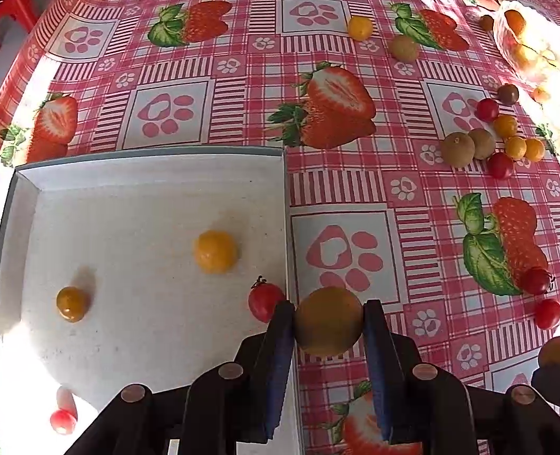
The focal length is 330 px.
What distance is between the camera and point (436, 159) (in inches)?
8.65

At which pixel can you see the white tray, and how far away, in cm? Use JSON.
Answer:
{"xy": [141, 172], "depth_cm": 20.1}

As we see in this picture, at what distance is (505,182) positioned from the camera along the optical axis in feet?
0.704

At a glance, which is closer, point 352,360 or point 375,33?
point 352,360

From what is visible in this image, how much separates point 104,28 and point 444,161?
37.2 cm

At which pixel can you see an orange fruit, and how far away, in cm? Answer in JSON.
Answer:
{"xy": [215, 251], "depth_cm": 17.8}

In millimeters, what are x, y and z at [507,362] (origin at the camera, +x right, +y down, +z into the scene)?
(154, 96, 171)

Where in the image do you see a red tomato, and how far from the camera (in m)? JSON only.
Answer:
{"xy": [264, 300], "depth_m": 0.172}

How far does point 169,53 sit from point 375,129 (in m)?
0.197

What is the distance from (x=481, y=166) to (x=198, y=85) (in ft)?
0.781

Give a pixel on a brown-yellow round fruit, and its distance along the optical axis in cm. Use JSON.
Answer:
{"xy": [328, 320], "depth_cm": 10.5}

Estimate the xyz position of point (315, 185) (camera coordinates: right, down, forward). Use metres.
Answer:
(0.023, -0.027, 0.212)

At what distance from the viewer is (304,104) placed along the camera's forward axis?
9.23 inches

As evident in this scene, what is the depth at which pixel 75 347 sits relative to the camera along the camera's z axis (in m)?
0.174

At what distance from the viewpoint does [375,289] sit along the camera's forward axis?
0.627 feet

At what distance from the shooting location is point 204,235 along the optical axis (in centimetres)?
18.1

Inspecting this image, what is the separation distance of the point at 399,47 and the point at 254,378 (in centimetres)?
27.6

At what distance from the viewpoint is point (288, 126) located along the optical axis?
0.229m

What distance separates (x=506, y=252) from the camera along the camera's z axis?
0.196 meters

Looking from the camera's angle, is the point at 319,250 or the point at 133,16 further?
the point at 133,16

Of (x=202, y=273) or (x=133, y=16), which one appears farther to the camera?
(x=133, y=16)
